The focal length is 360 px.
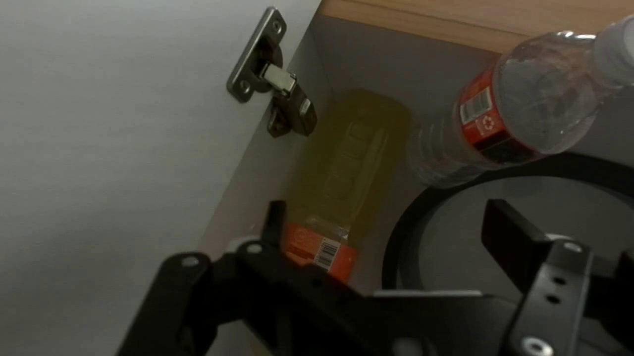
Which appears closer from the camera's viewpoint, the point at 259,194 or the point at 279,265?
the point at 279,265

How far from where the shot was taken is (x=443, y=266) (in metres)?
0.38

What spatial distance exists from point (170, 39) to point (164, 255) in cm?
12.4

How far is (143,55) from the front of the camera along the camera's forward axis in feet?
0.57

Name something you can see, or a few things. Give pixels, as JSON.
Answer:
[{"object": "red-labelled bottle", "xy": [495, 114]}]

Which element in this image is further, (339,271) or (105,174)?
(339,271)

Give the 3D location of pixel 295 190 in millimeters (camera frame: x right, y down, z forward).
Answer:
(-23, 11, 357)

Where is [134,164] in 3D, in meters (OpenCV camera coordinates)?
(-0.094, -0.007, 0.186)

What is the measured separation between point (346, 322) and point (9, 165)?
0.15 metres

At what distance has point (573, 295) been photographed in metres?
0.09

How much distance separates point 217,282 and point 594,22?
0.28 m

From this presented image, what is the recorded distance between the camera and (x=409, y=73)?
12.11 inches

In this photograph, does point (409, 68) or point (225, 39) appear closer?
point (225, 39)

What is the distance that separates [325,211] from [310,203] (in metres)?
0.02

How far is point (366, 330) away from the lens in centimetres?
7.4

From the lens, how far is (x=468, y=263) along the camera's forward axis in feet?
1.22

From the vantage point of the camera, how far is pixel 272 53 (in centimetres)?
24.5

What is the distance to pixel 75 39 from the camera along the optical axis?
149mm
